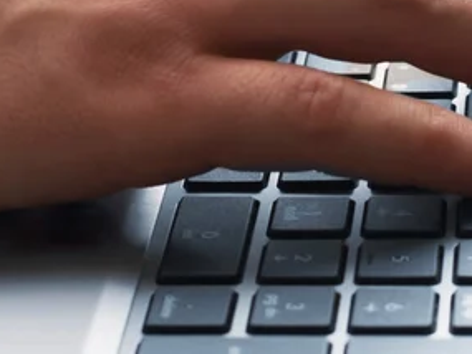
[request] the depth at the key cap located at (207,240)? Answer in centimetres.
[reply] 34.6cm.
